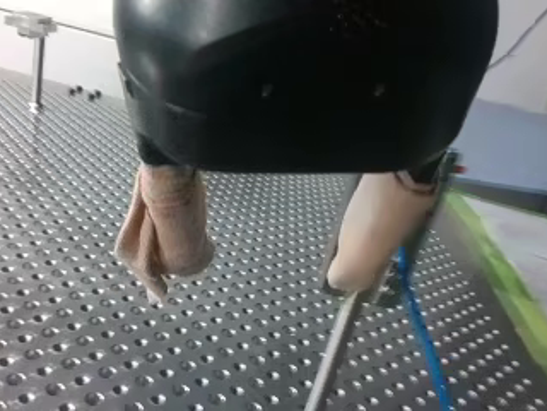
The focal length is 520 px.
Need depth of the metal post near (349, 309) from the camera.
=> 20.3 centimeters
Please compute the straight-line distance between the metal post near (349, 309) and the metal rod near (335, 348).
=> 2.0 centimeters
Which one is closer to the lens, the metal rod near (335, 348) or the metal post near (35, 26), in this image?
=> The metal rod
